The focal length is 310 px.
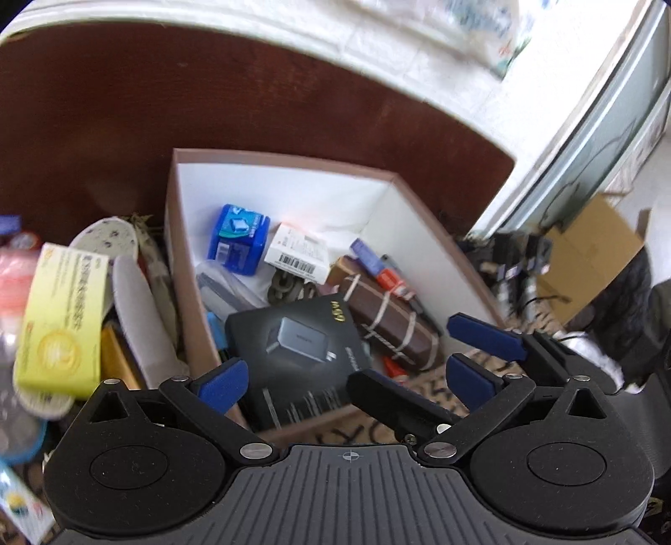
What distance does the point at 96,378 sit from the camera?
0.149 metres

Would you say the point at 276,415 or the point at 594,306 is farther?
the point at 594,306

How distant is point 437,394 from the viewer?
13.96 inches

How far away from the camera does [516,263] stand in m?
0.466

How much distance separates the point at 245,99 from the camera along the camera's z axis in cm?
25.6

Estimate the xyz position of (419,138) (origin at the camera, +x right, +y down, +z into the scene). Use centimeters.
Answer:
(10.4, -21.0, 41.1)

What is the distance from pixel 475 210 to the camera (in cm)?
65.8

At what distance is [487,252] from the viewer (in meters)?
0.497

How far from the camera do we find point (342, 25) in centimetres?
25.2

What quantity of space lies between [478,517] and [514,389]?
0.183ft

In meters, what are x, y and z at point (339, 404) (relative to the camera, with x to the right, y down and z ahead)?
(-0.007, 0.093, 0.229)

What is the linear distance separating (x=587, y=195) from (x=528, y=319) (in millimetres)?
1193

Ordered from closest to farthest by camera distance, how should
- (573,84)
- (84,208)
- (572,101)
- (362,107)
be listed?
(84,208)
(362,107)
(573,84)
(572,101)

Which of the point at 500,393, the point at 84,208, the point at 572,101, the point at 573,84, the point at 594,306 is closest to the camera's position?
the point at 500,393

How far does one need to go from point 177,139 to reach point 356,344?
0.259 m

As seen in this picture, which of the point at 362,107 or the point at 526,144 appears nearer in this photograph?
the point at 362,107

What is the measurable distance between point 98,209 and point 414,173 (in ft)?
1.440

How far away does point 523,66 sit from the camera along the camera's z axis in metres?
0.408

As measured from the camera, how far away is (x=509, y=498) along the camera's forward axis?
0.138 feet

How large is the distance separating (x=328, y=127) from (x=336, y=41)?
0.347 feet

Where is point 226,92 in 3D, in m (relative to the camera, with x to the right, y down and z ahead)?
(-0.114, -0.181, 0.239)

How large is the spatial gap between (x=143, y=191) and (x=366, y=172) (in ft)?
0.914

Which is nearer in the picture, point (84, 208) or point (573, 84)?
point (84, 208)
